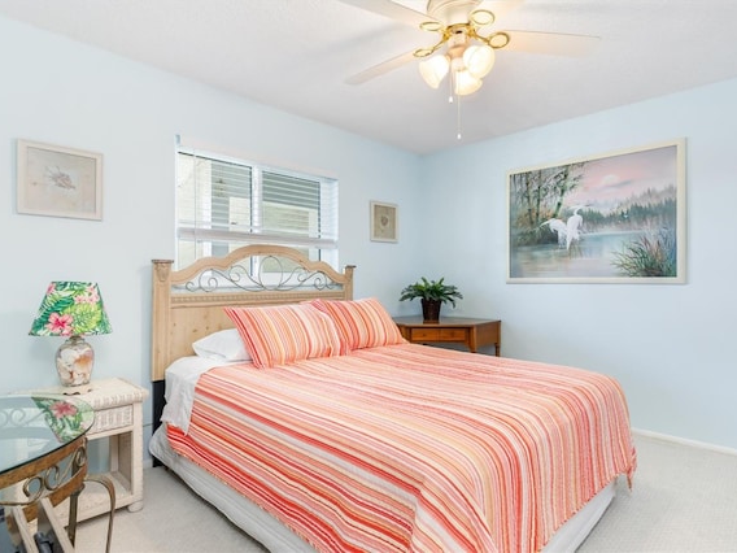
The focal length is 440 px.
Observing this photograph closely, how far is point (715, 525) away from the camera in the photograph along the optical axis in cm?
202

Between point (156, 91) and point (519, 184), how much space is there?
2872mm

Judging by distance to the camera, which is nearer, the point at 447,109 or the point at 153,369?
the point at 153,369

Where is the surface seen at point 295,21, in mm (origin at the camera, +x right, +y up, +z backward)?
(-364, 1274, -2204)

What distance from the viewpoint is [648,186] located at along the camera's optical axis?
3.13 meters

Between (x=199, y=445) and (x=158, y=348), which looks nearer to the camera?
(x=199, y=445)

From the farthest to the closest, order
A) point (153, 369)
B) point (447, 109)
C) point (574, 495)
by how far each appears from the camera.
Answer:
1. point (447, 109)
2. point (153, 369)
3. point (574, 495)

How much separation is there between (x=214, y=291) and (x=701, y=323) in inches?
131

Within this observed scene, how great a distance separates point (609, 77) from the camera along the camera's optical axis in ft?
9.06

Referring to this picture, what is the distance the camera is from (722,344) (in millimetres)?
2847

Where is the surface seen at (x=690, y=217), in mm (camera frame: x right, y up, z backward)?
(2230, 408, -2962)

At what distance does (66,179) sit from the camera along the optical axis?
2434 millimetres

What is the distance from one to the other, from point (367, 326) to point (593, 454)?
63.3 inches

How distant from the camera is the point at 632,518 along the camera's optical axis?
2.09m

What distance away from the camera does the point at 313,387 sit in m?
2.04

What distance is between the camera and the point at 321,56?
2.54m

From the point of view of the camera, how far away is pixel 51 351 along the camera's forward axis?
7.82ft

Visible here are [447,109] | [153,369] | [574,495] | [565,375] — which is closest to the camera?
[574,495]

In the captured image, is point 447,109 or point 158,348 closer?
point 158,348

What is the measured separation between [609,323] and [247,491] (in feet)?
9.34

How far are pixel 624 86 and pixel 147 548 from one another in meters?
3.75

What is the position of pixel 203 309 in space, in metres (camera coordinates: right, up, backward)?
(-1.09, -0.22, -2.93)

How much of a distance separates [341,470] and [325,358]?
1.28m
